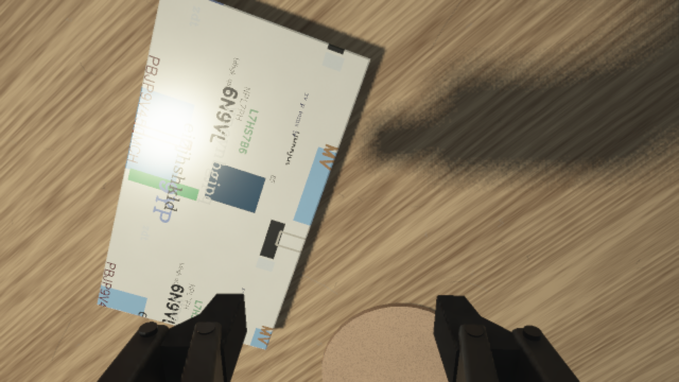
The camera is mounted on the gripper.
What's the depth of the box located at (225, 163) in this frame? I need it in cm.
23.2 cm

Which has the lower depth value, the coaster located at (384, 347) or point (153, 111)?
Point (153, 111)

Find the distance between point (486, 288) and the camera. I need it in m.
0.287 m

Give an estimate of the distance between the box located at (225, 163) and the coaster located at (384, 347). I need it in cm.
16.6 cm

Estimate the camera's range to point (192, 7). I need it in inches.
8.1 in

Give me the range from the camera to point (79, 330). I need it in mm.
288 mm

